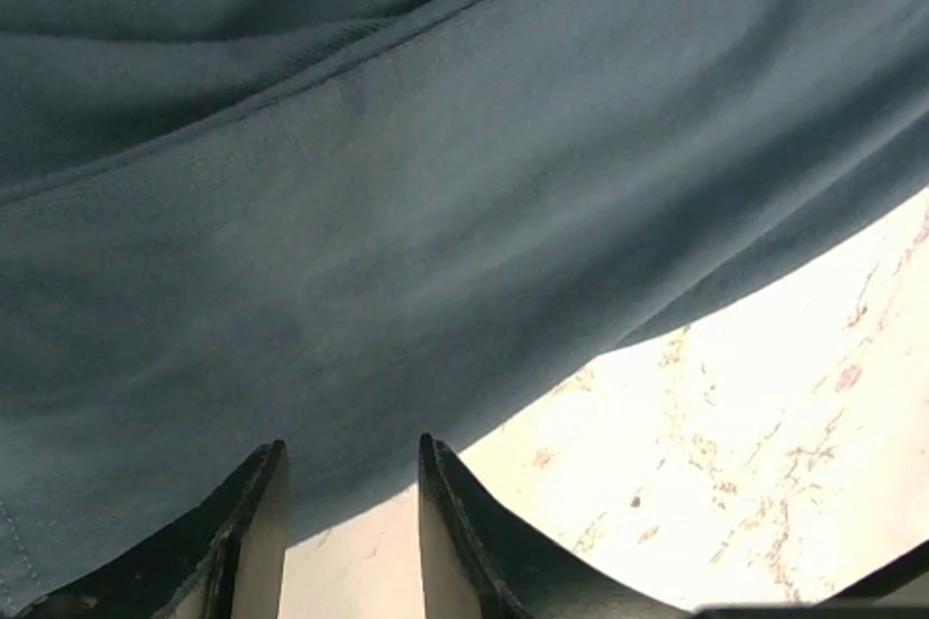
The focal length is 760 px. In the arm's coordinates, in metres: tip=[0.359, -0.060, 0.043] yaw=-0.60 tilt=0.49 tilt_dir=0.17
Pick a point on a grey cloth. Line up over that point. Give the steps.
Grey cloth: at (627, 119)
Spot straight below the gripper: (296, 374)
Error right in the picture ≈ 0.081 m
Error up in the picture ≈ 0.052 m
Picture right, in the arm's axes = (cos(yaw), sin(yaw)) = (cos(-0.60), sin(-0.60)) = (0.825, -0.565)
Picture up, in the arm's axes = (-sin(yaw), cos(yaw)) = (0.565, 0.825)
Move = error right × picture right + error up × picture up = 0.081 × (0.825, -0.565) + 0.052 × (0.565, 0.825) = (0.096, -0.003) m
Goal = tip + move = (0.359, -0.060) + (0.096, -0.003) = (0.455, -0.063) m
Length of the move = √(0.096² + (-0.003)²) = 0.096 m
Lined up already (within 0.02 m)? 0.096 ≥ 0.02, so no
